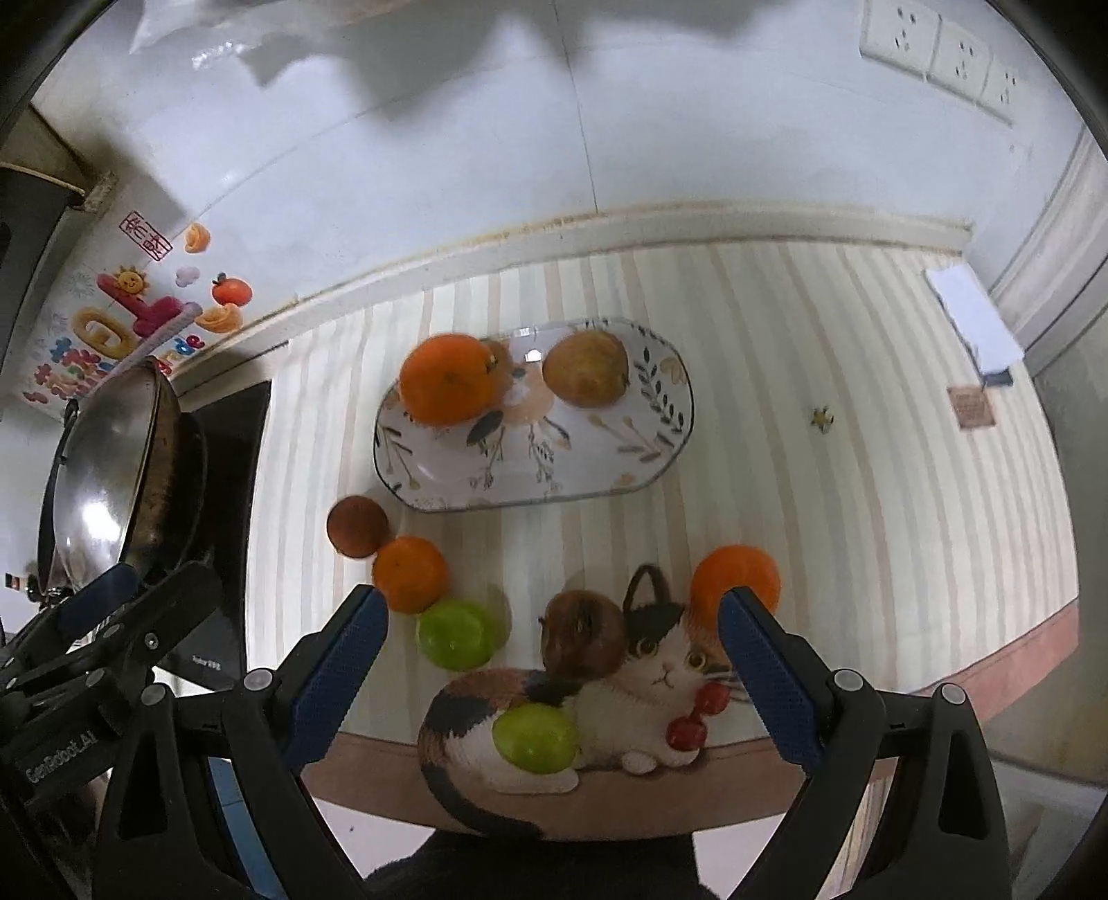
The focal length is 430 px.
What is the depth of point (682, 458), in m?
0.337
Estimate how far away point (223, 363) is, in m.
0.498
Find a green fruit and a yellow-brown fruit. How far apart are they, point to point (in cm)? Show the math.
Green fruit: at (456, 634), depth ~ 28.3 cm
Yellow-brown fruit: at (586, 366), depth ~ 31.0 cm
Difference in the image plane ~ 21.4 cm
Depth difference = 31.0 - 28.3 = 2.7 cm
Distance = sqrt(difference in the image plane**2 + depth difference**2) = sqrt(21.4**2 + 2.7**2) = 21.6 cm
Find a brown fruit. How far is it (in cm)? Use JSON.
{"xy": [582, 634], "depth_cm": 25.5}
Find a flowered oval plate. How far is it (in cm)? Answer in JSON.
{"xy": [595, 456], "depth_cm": 34.4}
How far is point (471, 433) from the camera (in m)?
0.374
